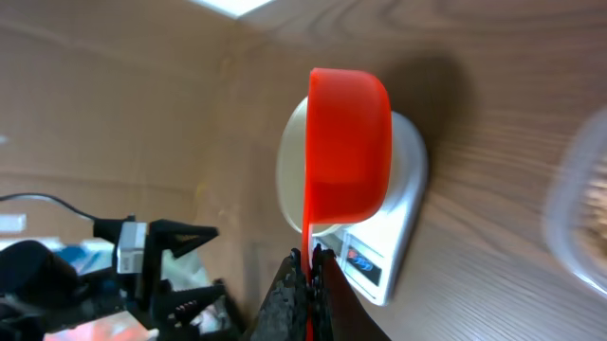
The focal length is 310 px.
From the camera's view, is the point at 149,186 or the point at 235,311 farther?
the point at 149,186

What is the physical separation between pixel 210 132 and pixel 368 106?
3.370 feet

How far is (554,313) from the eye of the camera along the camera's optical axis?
0.234 metres

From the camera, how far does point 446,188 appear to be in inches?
12.56

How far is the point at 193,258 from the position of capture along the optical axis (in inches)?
46.07

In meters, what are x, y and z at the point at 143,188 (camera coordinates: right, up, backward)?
(-0.521, -0.067, -1.017)

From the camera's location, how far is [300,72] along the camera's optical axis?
605 mm

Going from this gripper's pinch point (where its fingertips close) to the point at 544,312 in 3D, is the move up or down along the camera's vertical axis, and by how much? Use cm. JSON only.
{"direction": "down", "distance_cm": 7.8}

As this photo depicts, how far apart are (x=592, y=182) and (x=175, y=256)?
44.7cm

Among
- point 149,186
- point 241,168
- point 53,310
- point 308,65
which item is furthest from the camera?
point 149,186

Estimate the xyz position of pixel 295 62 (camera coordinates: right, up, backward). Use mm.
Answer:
(-11, 216, -625)

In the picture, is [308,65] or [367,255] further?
[308,65]

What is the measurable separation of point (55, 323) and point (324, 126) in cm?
41.2

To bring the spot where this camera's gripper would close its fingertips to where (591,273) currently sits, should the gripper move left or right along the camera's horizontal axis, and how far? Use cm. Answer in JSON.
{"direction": "right", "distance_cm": 16.0}

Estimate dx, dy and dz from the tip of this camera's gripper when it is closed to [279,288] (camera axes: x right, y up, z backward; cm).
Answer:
(-0.5, 0.5, 1.7)

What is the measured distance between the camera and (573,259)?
174 millimetres

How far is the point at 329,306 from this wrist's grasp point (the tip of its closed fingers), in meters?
0.033

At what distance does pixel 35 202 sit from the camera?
0.886 metres

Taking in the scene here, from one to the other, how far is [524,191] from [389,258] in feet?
0.487

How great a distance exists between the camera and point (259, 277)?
0.644m

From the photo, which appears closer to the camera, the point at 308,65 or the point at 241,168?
the point at 308,65

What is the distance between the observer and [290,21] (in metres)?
0.672

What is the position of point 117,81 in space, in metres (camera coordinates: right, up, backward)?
(-0.537, 0.255, -0.894)

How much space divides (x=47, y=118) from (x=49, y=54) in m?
0.173

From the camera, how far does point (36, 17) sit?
2.548 feet

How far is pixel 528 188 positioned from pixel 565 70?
9.8 centimetres

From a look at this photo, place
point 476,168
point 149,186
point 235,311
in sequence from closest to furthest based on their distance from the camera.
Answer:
point 476,168
point 235,311
point 149,186
